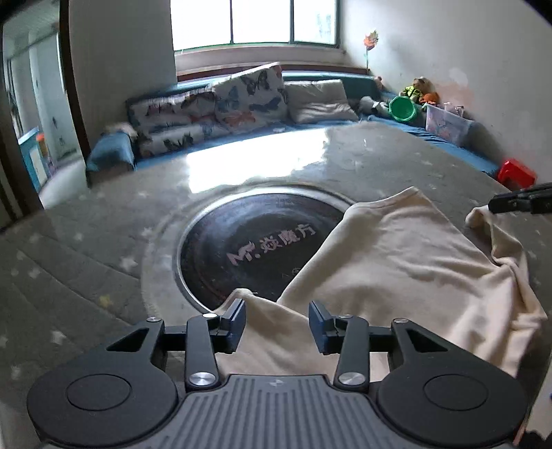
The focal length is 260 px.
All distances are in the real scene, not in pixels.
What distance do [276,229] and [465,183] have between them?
1.492ft

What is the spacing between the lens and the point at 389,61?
2.03 meters

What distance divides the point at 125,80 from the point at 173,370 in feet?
6.59

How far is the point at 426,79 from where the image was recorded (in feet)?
5.78

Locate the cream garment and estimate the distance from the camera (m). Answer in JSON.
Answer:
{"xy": [397, 272], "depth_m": 0.267}

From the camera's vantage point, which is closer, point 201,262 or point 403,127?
point 201,262

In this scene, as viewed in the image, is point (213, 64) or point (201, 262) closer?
point (201, 262)

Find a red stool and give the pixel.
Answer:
(515, 171)

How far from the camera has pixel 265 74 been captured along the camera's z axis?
64.00 inches

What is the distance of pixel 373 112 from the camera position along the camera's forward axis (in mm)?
2031

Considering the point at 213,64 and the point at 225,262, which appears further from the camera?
the point at 213,64

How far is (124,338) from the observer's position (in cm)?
7.8

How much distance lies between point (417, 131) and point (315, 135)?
1689mm

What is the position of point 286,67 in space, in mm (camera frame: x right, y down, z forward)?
(83, -1663, 2023)

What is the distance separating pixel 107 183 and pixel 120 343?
52.0 centimetres

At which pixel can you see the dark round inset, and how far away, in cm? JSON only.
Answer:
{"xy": [248, 248], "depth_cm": 30.6}

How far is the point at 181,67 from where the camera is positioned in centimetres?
191.2

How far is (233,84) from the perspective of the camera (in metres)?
1.56

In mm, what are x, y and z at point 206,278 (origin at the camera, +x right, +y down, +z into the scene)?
(-77, 38, 271)

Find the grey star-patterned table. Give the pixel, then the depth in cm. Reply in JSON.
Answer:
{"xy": [86, 248], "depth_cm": 30.6}

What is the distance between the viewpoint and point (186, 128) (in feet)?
4.86
